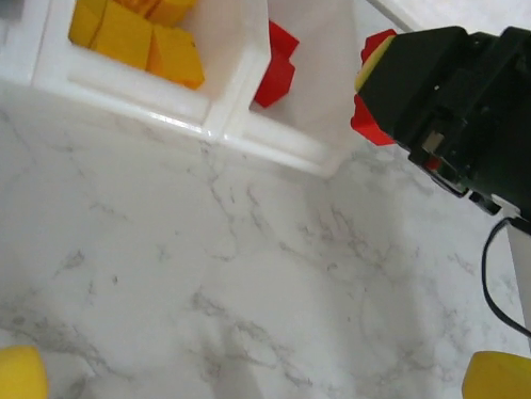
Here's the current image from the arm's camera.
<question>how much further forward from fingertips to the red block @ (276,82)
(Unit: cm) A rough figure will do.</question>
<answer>Around 30 centimeters to go.</answer>
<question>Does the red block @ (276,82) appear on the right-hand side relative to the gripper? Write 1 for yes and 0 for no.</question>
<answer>1</answer>
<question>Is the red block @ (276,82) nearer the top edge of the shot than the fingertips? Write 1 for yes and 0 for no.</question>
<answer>1.</answer>
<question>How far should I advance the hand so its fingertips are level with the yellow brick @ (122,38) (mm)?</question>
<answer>Roughly 224 millimeters ahead of the tips.</answer>
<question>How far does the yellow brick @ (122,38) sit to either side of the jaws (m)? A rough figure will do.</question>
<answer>Should be 0.09 meters left.</answer>
